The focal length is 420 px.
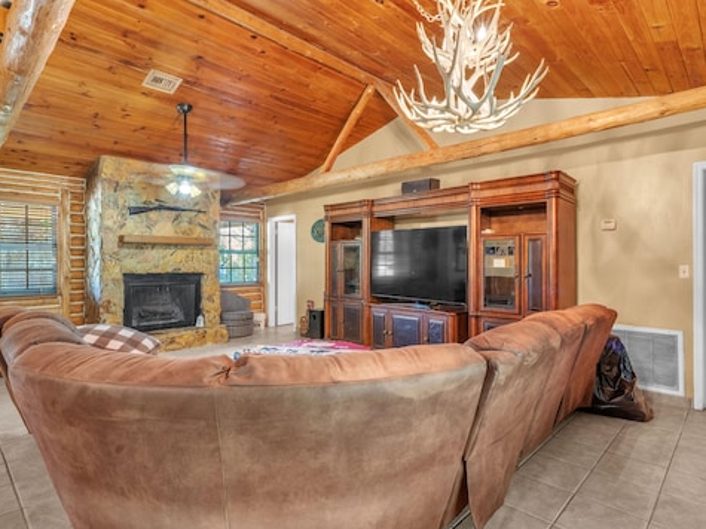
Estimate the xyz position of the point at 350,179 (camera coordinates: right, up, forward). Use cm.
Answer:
(-2, 111, 548)

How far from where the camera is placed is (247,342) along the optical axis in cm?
659

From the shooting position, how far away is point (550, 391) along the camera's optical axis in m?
2.19

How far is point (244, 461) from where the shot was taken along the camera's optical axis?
1218 millimetres

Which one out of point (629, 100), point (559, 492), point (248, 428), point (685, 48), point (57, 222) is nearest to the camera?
point (248, 428)

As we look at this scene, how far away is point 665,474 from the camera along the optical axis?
226 cm

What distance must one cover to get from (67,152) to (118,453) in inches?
219

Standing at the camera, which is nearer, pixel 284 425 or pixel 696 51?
pixel 284 425

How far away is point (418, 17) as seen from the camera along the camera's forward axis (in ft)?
10.3

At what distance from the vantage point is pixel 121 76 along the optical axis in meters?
4.52

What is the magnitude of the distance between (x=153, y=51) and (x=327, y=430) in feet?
14.2

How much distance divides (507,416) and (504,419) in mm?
22

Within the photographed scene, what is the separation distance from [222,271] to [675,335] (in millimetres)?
6833

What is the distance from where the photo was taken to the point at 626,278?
3.73m

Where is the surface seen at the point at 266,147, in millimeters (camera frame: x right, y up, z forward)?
(-1240, 1704, 6264)

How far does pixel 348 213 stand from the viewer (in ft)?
19.3

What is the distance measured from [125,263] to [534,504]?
5.60 metres

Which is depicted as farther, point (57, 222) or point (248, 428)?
point (57, 222)

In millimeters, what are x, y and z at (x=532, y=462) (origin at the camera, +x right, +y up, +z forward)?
(1093, -1204, 2458)

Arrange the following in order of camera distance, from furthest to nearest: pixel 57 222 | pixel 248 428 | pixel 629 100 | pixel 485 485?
pixel 57 222
pixel 629 100
pixel 485 485
pixel 248 428

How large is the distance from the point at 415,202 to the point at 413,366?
4001mm

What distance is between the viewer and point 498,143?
13.3 feet

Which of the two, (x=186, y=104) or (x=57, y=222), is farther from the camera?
(x=57, y=222)
